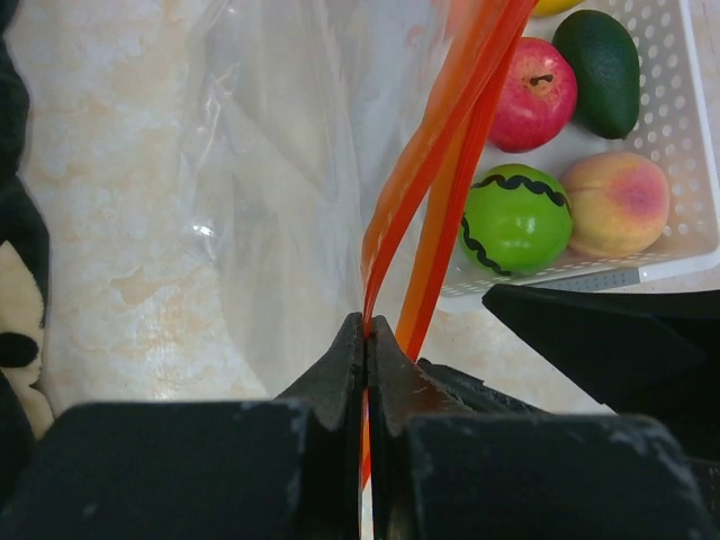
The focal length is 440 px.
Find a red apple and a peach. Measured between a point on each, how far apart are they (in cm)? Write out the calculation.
Red apple: pixel (538, 100), depth ≈ 30.5 cm
Peach: pixel (619, 190), depth ≈ 30.7 cm
Gap in the image plane ≈ 8.5 cm
Depth gap = 30.7 - 30.5 = 0.2 cm
Total distance = sqrt(gap in the image plane^2 + depth gap^2) = sqrt(8.5^2 + 0.2^2) = 8.5 cm
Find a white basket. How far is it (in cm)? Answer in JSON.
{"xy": [671, 134], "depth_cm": 32.0}
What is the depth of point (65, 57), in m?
0.367
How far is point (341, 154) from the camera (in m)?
0.368
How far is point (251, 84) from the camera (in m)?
0.366
